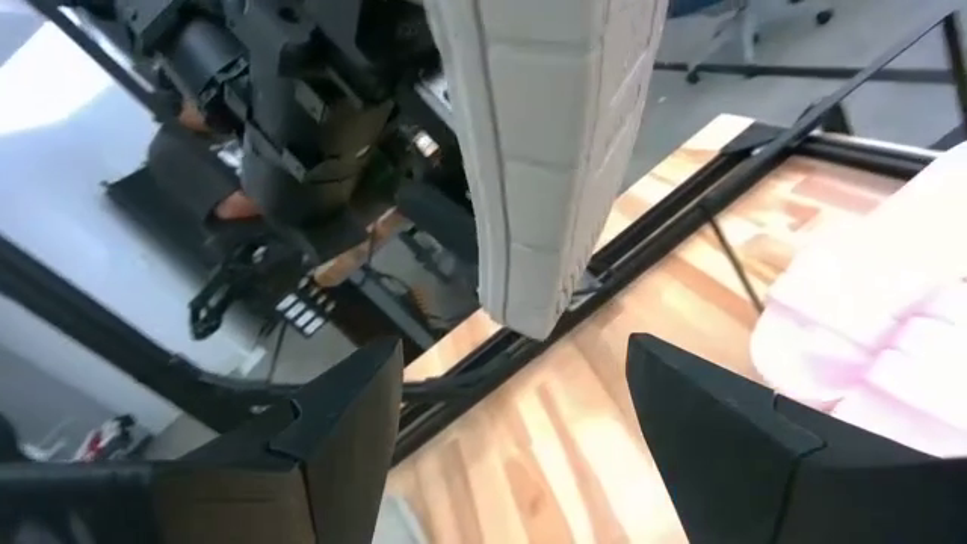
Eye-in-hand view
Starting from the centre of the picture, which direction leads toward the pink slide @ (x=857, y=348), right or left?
right
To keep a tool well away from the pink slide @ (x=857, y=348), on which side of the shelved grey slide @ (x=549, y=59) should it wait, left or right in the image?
left
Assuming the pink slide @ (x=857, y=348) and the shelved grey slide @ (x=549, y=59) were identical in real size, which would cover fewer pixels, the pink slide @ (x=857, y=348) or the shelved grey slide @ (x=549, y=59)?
the pink slide
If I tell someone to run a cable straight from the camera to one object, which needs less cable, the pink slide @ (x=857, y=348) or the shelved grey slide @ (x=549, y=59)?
the shelved grey slide
